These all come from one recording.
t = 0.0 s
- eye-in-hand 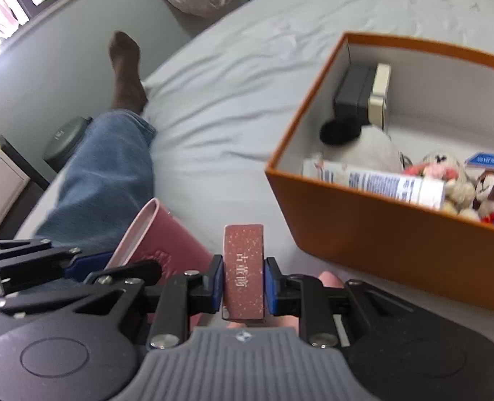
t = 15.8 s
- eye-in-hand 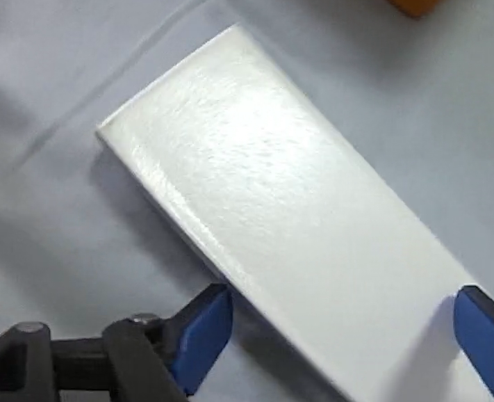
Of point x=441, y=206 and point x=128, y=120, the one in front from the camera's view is point x=128, y=120.
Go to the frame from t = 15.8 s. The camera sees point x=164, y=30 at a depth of eight inches.
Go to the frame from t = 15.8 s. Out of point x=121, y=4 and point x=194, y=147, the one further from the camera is point x=121, y=4.
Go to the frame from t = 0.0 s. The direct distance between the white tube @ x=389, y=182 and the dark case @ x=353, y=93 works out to five inches.
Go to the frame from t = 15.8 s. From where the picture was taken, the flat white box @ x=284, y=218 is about six inches away.
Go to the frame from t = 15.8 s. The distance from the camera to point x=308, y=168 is six inches.
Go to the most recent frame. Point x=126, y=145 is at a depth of six inches.
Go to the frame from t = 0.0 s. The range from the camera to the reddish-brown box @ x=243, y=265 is five inches.
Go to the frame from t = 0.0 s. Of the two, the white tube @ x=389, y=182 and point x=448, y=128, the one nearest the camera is the white tube @ x=389, y=182.
